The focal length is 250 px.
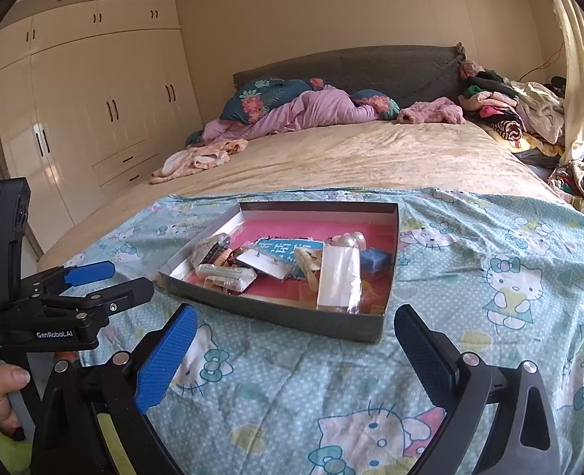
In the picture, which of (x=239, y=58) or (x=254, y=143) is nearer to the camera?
(x=254, y=143)

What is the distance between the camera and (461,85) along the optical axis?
1.297 m

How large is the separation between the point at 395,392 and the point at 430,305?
10.2 cm

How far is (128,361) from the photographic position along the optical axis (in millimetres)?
63

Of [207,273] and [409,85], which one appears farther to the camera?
[409,85]

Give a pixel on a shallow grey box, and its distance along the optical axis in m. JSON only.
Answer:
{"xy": [273, 314], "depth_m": 0.237}

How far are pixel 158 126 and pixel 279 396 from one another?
109.64 inches

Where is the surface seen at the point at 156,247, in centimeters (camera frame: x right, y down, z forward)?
(-28.8, 2.0, 46.5)

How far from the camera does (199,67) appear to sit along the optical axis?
2.279m

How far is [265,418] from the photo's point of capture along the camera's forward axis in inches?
6.62

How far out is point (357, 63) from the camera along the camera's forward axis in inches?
63.03

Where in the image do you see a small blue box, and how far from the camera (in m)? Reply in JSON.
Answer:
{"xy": [373, 259], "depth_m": 0.253}

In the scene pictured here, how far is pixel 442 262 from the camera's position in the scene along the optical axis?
272 mm

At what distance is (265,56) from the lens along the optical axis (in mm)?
1981

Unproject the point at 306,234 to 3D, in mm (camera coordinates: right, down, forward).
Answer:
(24, -5, 392)

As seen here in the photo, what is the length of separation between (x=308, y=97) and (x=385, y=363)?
5.098 feet

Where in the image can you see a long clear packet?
[337, 275]

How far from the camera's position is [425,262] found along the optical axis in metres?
0.281

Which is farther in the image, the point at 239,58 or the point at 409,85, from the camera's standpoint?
the point at 239,58

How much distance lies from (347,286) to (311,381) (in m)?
0.097
